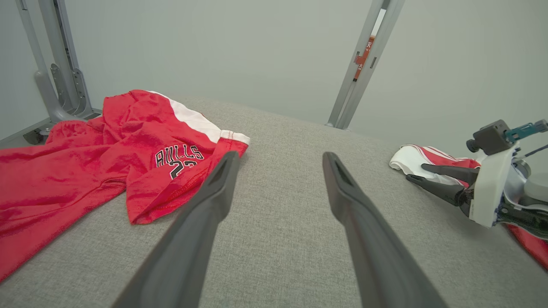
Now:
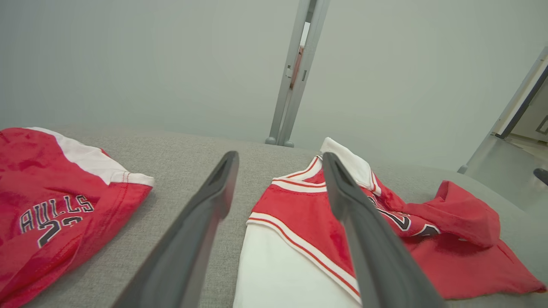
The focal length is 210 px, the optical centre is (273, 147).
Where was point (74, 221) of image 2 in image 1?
[191, 164]
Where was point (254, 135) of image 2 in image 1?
[313, 119]
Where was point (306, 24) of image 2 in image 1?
[382, 11]
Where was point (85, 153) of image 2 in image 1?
[190, 116]
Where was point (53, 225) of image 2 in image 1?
[178, 164]
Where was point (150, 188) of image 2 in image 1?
[247, 146]
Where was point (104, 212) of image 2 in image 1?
[219, 158]
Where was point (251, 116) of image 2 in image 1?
[313, 100]
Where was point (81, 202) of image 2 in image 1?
[194, 151]
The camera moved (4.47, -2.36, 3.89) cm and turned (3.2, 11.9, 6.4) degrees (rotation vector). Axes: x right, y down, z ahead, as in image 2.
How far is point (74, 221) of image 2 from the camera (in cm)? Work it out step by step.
Match in image 1: (191, 164)
Lens distortion: too large to triangulate
Estimated depth ≈ 19.6 cm
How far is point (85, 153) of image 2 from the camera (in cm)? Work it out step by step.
Match in image 1: (190, 116)
Lens distortion: too large to triangulate
Estimated depth ≈ 28.1 cm
